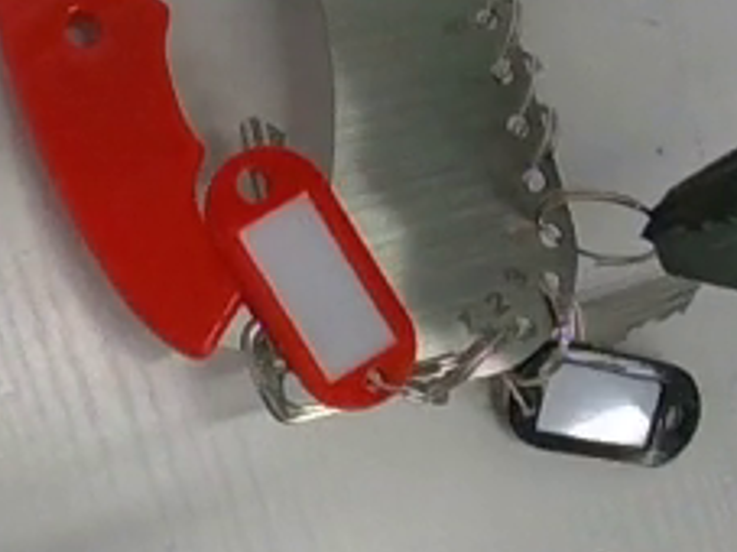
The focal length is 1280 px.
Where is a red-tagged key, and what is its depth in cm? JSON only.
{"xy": [310, 274], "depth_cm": 21.8}
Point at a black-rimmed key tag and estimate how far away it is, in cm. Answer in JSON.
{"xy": [582, 401], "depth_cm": 25.8}
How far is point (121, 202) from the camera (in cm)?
22.2
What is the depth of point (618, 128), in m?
0.26
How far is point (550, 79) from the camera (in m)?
0.26
